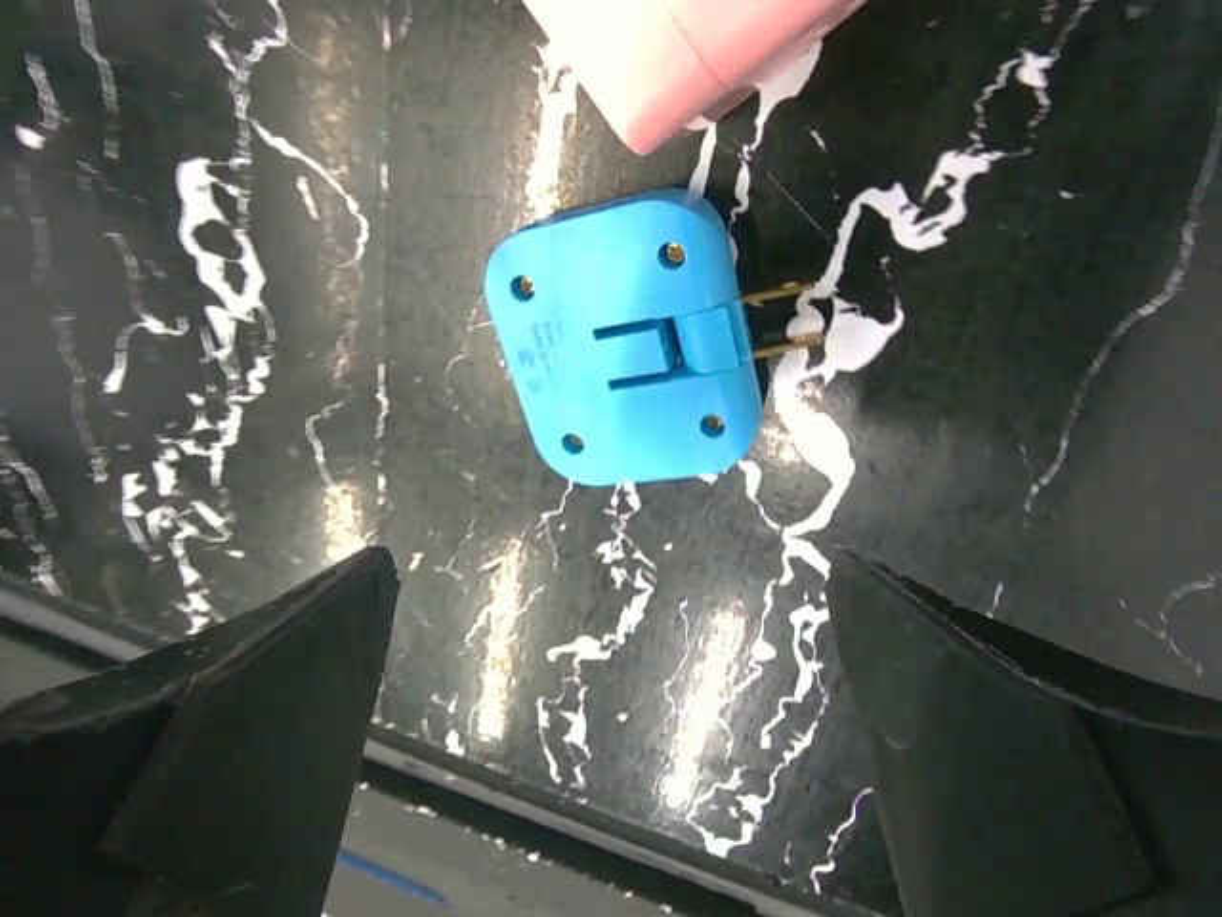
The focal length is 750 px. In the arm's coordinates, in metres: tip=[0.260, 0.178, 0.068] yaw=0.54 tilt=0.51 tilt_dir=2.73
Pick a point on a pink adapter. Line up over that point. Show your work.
Pink adapter: pixel (688, 46)
Where the gripper would land: (662, 476)
Offset right in the picture ~ 0.015 m
Offset up in the picture ~ 0.089 m
Picture right, in the arm's axes = (cos(yaw), sin(yaw)) = (cos(0.54), sin(0.54)) = (0.858, 0.514)
Picture up, in the arm's axes = (-sin(yaw), cos(yaw)) = (-0.514, 0.858)
Move = offset right * picture right + offset up * picture up = 0.015 * (0.858, 0.514) + 0.089 * (-0.514, 0.858) = (-0.033, 0.084) m
New position = tip + move = (0.260, 0.178) + (-0.033, 0.084) = (0.227, 0.262) m
Length of the move = sqrt((-0.033)**2 + 0.084**2) = 0.090 m
Lined up before the move (within 0.02 m)? 0.090 >= 0.02, so no
